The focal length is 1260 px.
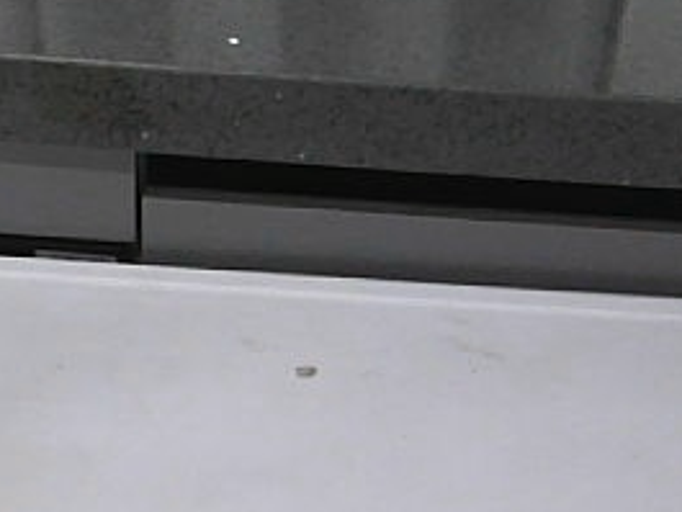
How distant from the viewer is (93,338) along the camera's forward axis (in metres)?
0.523

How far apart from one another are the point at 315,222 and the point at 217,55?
0.289 ft

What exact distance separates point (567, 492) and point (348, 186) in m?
0.206

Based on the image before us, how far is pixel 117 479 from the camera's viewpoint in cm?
43.2

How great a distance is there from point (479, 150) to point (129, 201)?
0.534 ft

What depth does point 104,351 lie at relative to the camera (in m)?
0.515

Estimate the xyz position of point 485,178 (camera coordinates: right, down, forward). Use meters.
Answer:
(0.067, -0.036, 0.599)

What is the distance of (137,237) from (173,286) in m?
0.041

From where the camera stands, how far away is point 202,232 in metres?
0.597

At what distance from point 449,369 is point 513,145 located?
0.106 m

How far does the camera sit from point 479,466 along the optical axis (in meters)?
0.455

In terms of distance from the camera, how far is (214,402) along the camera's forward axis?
19.03 inches

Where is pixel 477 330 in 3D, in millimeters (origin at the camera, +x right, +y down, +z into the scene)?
(60, 33, 555)

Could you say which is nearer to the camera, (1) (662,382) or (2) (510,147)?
(1) (662,382)

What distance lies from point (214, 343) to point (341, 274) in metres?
0.097

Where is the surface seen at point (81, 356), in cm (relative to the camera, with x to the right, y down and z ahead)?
(-10.5, 4.1, 50.9)

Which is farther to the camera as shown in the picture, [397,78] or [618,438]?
[397,78]

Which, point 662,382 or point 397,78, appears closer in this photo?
point 662,382

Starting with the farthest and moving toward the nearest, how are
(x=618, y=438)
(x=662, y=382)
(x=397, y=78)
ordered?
(x=397, y=78) > (x=662, y=382) > (x=618, y=438)

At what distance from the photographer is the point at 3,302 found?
54.8cm

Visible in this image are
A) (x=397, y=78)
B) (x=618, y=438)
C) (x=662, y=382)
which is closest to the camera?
(x=618, y=438)

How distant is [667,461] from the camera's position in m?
0.467

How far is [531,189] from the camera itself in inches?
23.56
